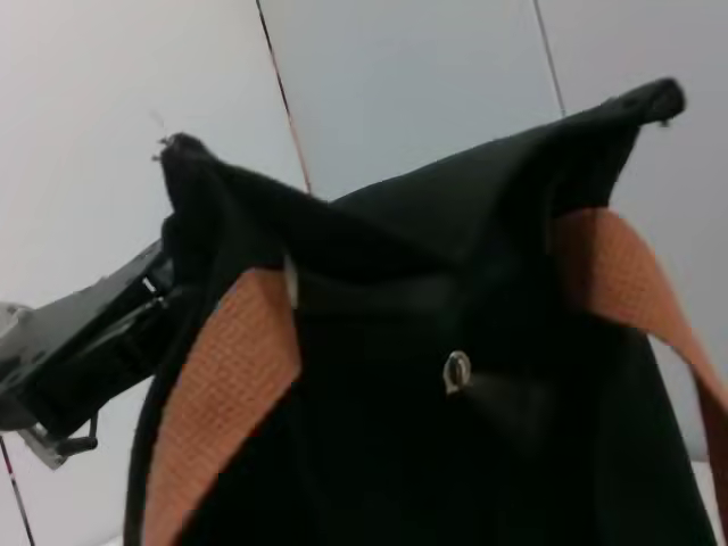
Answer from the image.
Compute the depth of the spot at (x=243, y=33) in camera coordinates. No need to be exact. ~82 centimeters
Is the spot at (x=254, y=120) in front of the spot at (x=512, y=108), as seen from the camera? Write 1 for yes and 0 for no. 0
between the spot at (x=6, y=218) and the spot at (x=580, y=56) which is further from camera The spot at (x=6, y=218)
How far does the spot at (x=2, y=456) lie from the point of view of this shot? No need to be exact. ~66 centimeters
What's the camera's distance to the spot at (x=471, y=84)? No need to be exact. ~60 centimeters
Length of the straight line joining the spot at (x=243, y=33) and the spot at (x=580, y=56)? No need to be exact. ~44 centimeters
